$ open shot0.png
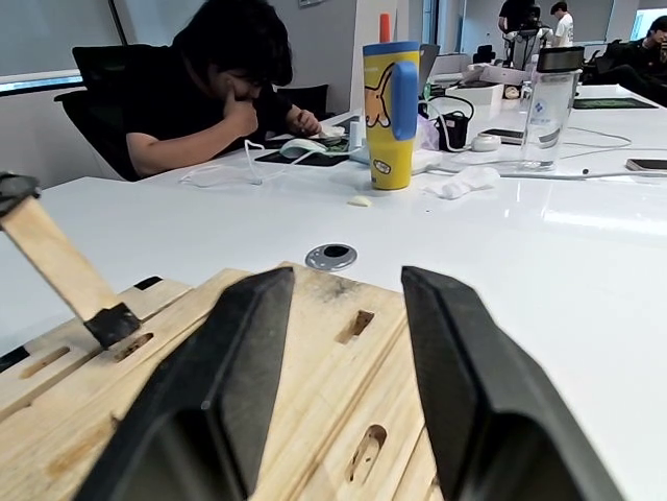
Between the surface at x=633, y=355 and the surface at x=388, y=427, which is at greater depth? The surface at x=633, y=355.
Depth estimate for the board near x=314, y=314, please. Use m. 0.236 m.
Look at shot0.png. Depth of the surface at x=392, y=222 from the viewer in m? 0.424 m.
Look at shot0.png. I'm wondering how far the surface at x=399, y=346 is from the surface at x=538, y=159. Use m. 0.516 m.
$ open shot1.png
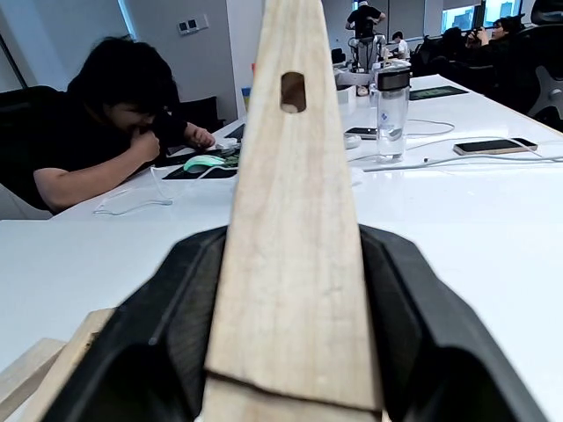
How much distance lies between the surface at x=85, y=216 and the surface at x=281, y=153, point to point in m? 0.697 m.
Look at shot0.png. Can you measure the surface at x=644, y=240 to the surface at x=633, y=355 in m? 0.195 m.
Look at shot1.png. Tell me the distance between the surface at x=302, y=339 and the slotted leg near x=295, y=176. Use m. 0.050 m.
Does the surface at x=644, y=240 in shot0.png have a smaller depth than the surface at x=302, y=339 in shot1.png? No.
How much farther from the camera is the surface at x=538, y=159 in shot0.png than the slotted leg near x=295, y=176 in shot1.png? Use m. 0.459 m.
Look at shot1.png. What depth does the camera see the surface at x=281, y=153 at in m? 0.092 m.
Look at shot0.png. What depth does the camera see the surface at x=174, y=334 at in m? 0.230 m.
